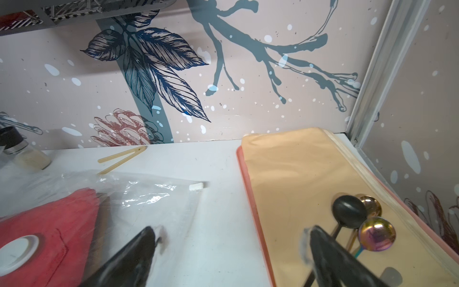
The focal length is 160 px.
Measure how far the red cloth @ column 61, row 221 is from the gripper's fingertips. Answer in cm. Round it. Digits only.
37
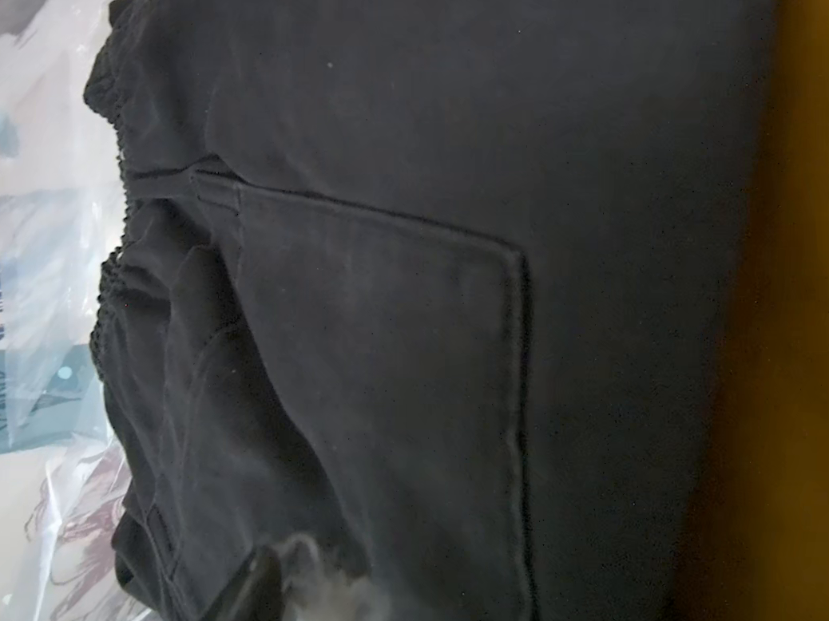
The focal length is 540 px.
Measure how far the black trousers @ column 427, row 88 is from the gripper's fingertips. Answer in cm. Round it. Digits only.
8
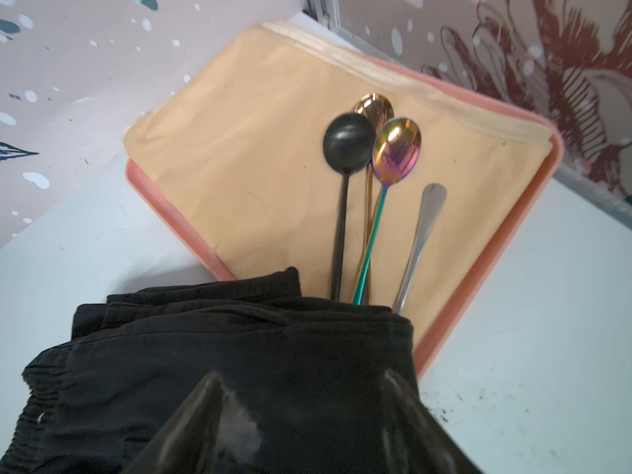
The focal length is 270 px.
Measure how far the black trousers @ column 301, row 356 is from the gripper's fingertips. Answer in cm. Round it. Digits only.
5
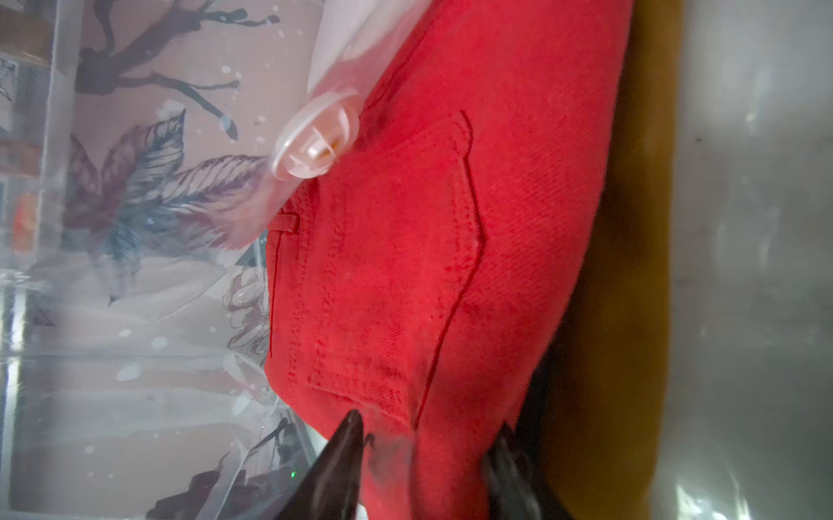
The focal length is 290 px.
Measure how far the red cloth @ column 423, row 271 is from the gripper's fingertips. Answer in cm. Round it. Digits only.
5
